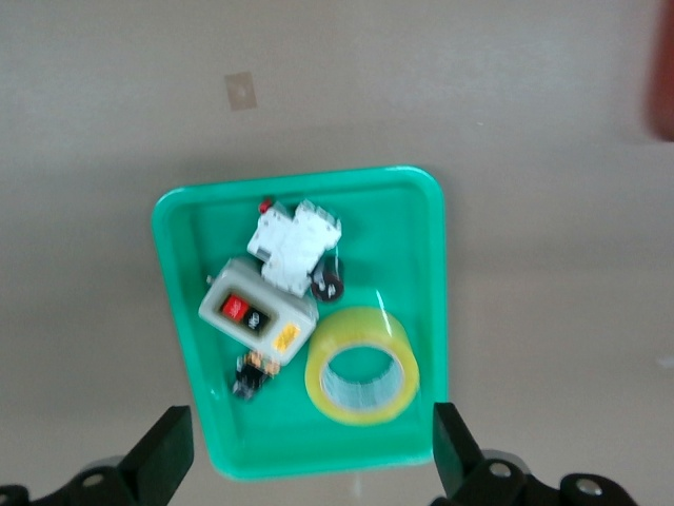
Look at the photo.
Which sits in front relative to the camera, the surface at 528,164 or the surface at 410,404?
surface at 528,164
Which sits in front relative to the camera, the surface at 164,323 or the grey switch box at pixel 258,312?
grey switch box at pixel 258,312
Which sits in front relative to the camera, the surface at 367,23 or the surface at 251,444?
surface at 367,23
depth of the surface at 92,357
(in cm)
43.4
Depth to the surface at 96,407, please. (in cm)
45.5
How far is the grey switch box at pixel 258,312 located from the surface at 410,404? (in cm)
21.8
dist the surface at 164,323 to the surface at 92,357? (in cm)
9.3
